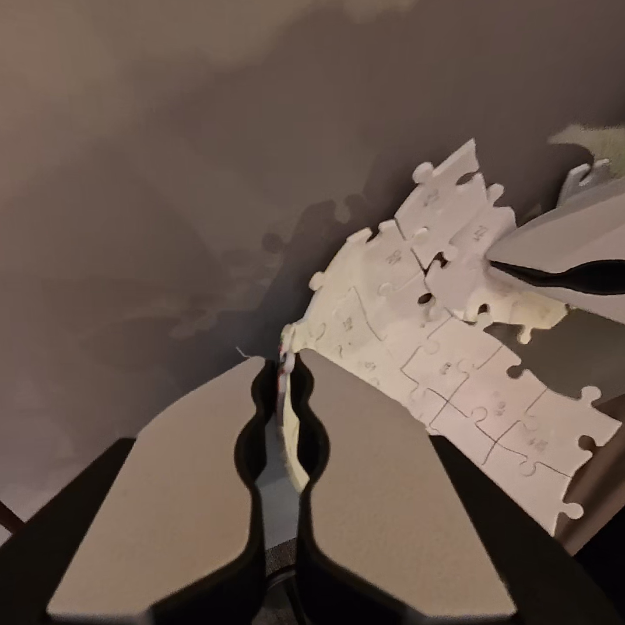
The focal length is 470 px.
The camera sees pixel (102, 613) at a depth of 54 mm.
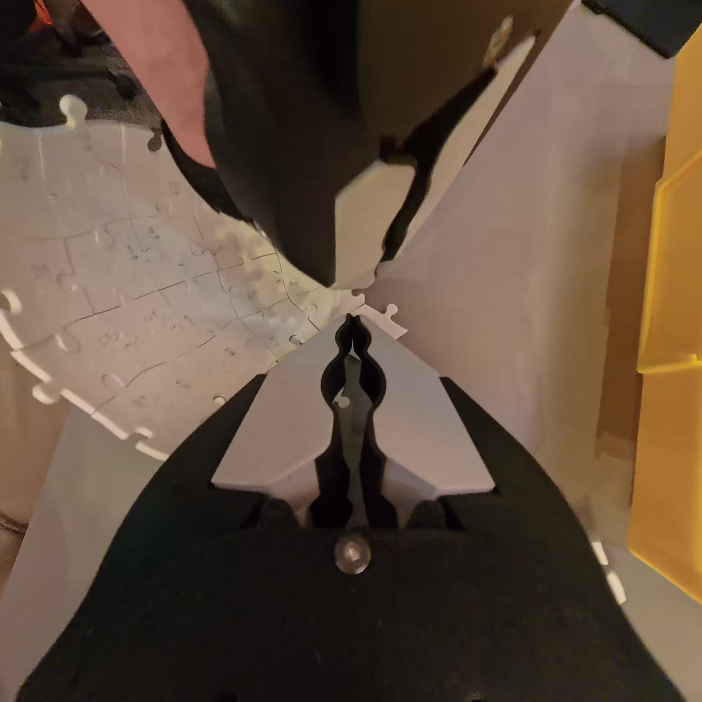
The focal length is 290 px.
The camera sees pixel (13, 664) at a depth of 147 mm.
